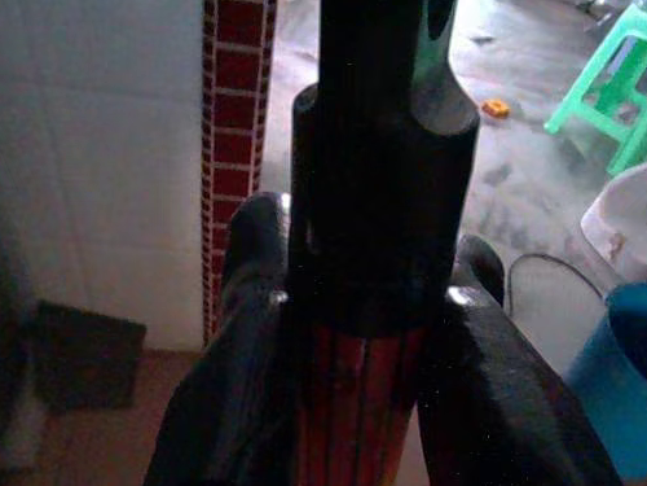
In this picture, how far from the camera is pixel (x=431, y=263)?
7.1 centimeters.
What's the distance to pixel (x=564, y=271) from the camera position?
122.3 centimeters.
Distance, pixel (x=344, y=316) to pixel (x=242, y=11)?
49.3 centimeters.
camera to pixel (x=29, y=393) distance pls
76.1 centimeters.
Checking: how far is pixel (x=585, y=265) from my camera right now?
124.9 centimeters.
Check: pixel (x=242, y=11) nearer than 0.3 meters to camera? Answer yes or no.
No.
